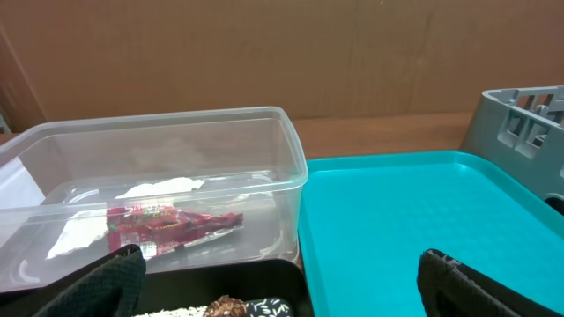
Operator: Could you estimate how far the teal tray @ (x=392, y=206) is from the camera?
a: 36.0 cm
b: 18.1 cm
Robot: a
Operator: How far do I shift left or right to line up with the teal tray?
a: 13.9 cm right
b: 13.9 cm left
Robot: a
